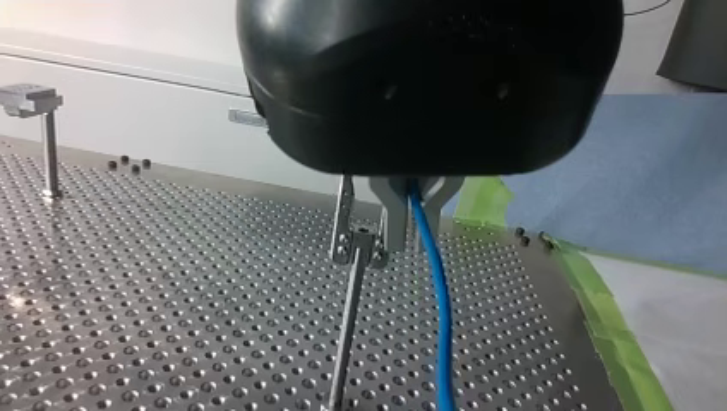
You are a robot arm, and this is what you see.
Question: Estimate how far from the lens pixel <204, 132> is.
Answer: About 114.5 centimetres

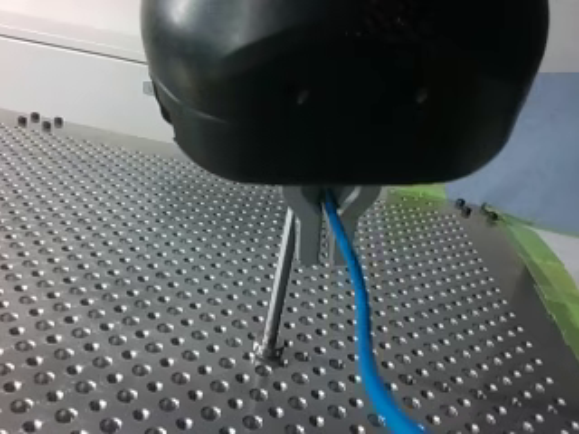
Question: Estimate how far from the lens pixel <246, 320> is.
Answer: About 33.4 centimetres

